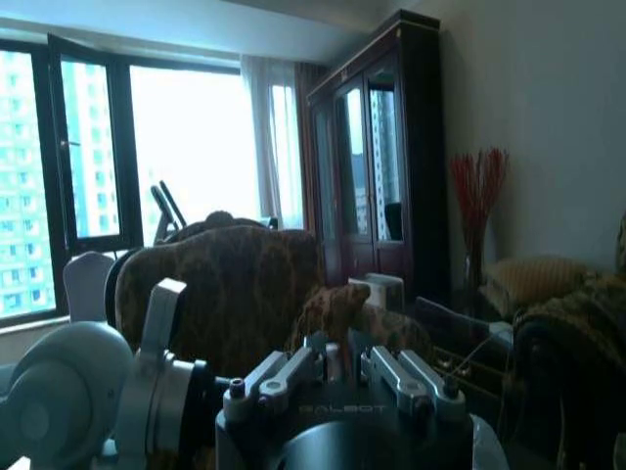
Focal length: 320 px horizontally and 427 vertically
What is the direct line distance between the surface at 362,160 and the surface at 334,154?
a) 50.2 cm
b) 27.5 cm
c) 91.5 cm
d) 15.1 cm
a) 50.2 cm

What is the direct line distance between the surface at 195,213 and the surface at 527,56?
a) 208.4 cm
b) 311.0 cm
b) 311.0 cm

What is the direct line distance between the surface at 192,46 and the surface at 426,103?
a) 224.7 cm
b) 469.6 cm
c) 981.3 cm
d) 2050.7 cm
a) 224.7 cm

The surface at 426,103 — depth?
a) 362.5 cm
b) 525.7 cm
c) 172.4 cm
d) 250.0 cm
d) 250.0 cm

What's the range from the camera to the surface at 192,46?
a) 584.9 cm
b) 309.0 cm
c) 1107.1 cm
b) 309.0 cm

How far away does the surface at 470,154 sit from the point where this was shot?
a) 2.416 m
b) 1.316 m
a) 2.416 m

